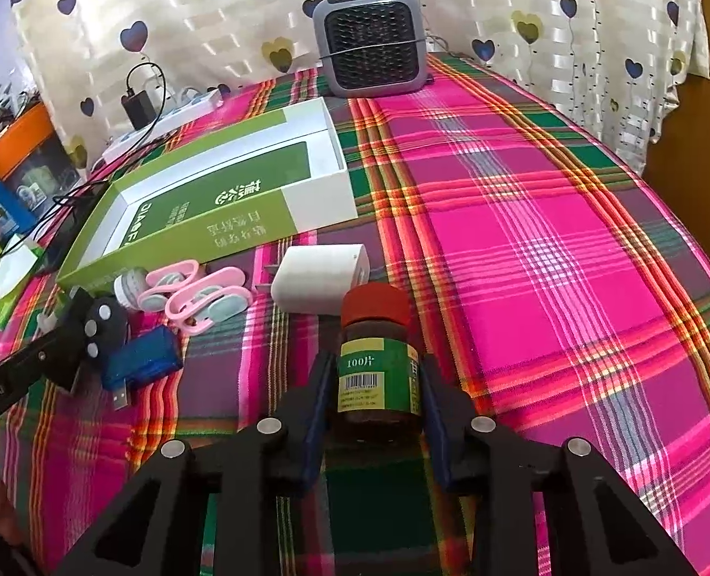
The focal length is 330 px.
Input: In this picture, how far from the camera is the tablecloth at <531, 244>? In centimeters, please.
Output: The tablecloth at <531, 244> sits about 15.5 centimeters away.
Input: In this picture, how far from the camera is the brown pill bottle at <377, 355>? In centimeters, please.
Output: The brown pill bottle at <377, 355> sits about 10.2 centimeters away.
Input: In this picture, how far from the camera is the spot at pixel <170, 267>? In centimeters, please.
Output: The spot at pixel <170, 267> sits about 17.4 centimeters away.
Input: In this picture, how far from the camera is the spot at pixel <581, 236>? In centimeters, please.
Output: The spot at pixel <581, 236> sits about 15.2 centimeters away.
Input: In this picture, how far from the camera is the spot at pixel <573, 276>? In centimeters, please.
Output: The spot at pixel <573, 276> sits about 13.7 centimeters away.
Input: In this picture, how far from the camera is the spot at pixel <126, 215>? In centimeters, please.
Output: The spot at pixel <126, 215> sits about 27.2 centimeters away.
